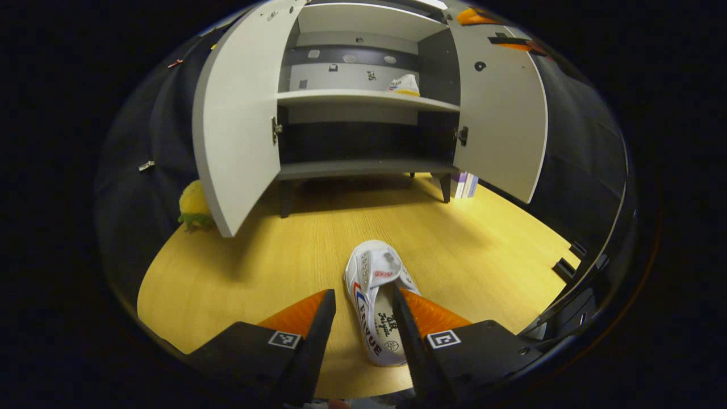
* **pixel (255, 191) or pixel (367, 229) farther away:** pixel (367, 229)
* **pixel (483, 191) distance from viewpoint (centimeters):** 61.9
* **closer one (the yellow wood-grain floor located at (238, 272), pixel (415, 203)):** yellow wood-grain floor located at (238, 272)
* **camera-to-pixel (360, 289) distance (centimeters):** 21.4
